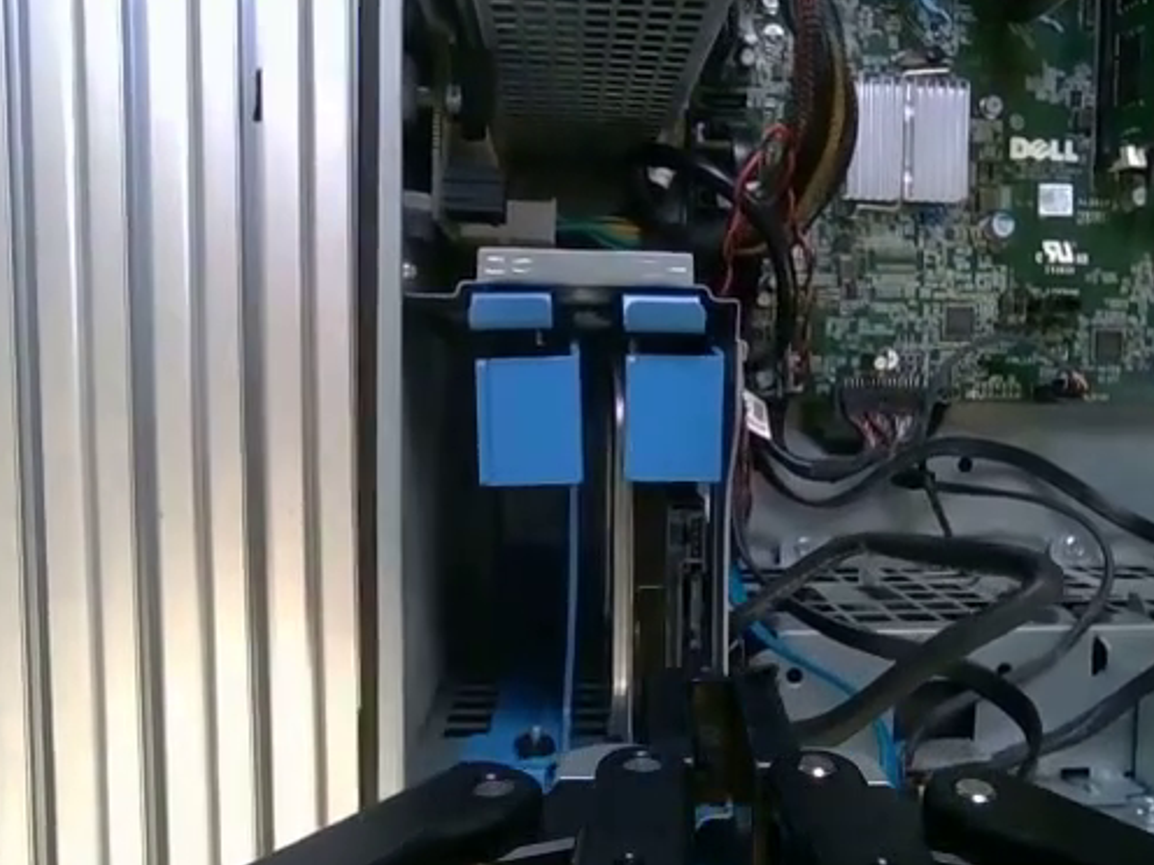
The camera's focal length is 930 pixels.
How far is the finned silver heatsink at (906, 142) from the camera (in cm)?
31.7
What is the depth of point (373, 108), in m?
0.169
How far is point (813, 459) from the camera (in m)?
0.329
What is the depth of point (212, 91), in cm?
32.9
